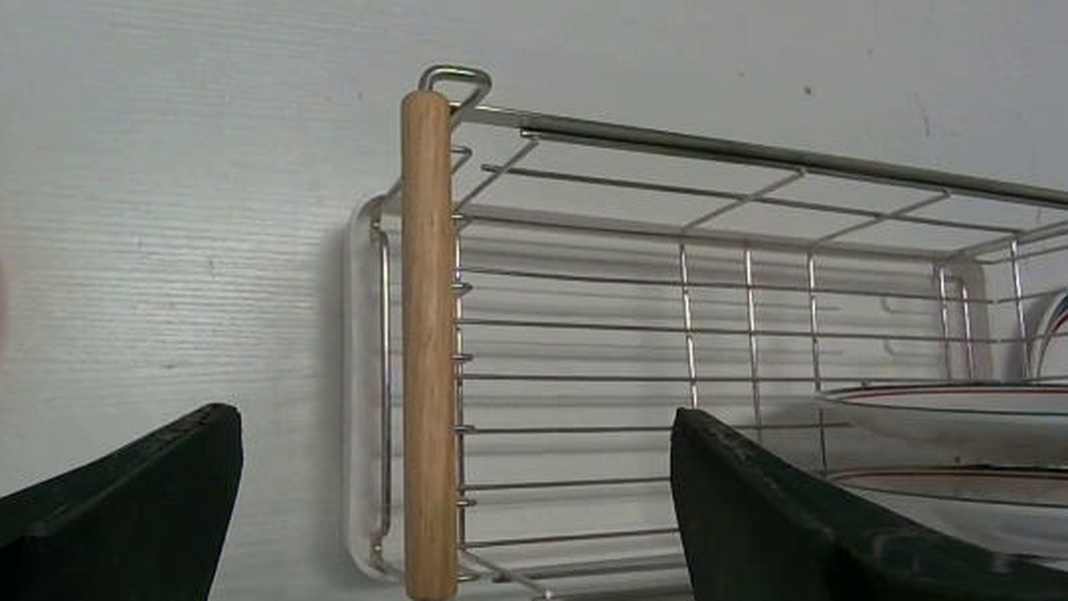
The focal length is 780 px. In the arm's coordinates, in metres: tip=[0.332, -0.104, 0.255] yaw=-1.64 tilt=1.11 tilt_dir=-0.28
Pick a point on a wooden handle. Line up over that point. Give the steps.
Wooden handle: at (426, 111)
Going straight down, the gripper lands at: (274, 459)
Offset right in the picture ≈ 0.013 m
Offset up in the picture ≈ 0.095 m
Picture right, in the arm's axes = (cos(yaw), sin(yaw)) = (cos(-1.64), sin(-1.64)) = (-0.069, -0.998)
Picture up, in the arm's axes = (-sin(yaw), cos(yaw)) = (0.998, -0.069)
Move = offset right × picture right + offset up × picture up = 0.013 × (-0.069, -0.998) + 0.095 × (0.998, -0.069) = (0.094, -0.020) m
Goal = tip + move = (0.332, -0.104) + (0.094, -0.020) = (0.426, -0.124) m
Distance to move = √(0.094² + (-0.020)²) = 0.096 m
Lined up before moving (within 0.02 m)? 0.096 ≥ 0.02, so no
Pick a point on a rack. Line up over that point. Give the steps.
Rack: at (576, 279)
Going straight down, the gripper lands at: (274, 459)
Offset right in the picture ≈ 0.142 m
Offset up in the picture ≈ 0.092 m
Picture right, in the arm's axes = (cos(yaw), sin(yaw)) = (cos(-1.64), sin(-1.64)) = (-0.069, -0.998)
Picture up, in the arm's axes = (-sin(yaw), cos(yaw)) = (0.998, -0.069)
Move = offset right × picture right + offset up × picture up = 0.142 × (-0.069, -0.998) + 0.092 × (0.998, -0.069) = (0.082, -0.148) m
Goal = tip + move = (0.332, -0.104) + (0.082, -0.148) = (0.414, -0.252) m
Distance to move = √(0.082² + (-0.148)²) = 0.169 m
Lined up before moving (within 0.02 m)? 0.169 ≥ 0.02, so no
